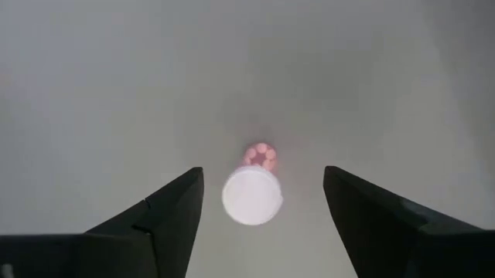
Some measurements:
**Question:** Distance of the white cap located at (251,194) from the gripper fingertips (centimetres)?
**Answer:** 1.0 centimetres

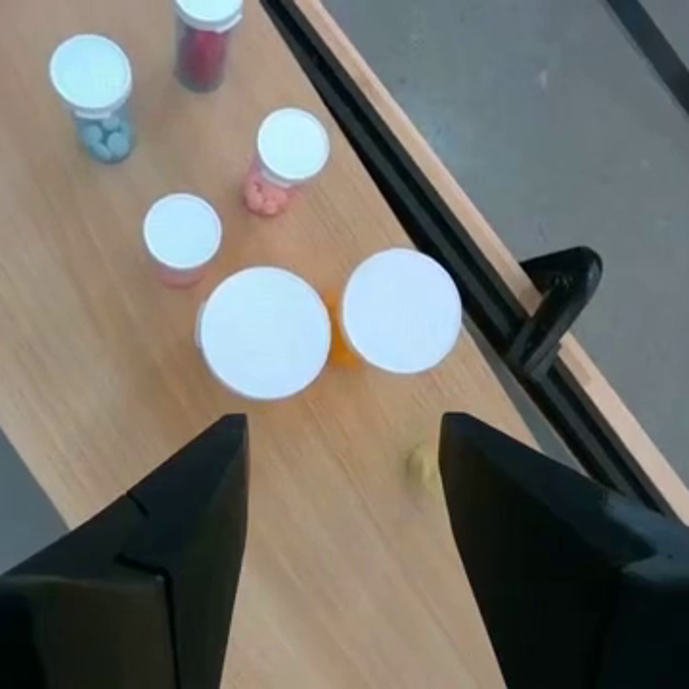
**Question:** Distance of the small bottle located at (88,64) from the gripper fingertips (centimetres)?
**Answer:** 17.0 centimetres

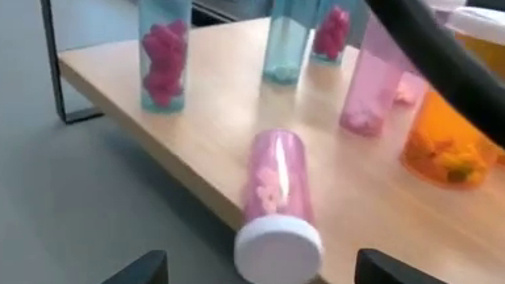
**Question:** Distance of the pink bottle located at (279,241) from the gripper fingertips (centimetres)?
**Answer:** 1.7 centimetres

